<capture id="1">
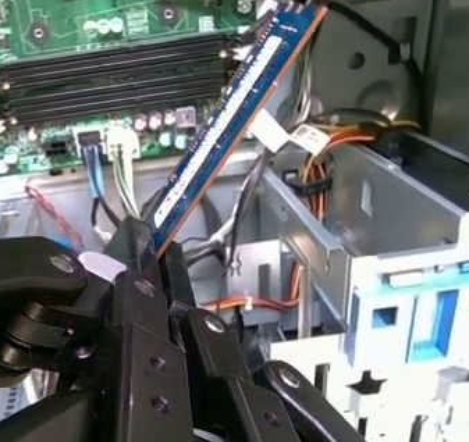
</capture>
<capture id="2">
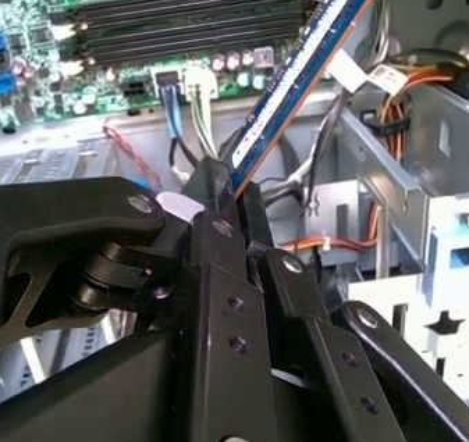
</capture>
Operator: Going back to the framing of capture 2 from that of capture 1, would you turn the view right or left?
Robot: Left
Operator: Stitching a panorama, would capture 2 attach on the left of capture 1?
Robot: Yes
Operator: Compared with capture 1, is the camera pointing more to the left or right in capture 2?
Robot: Left
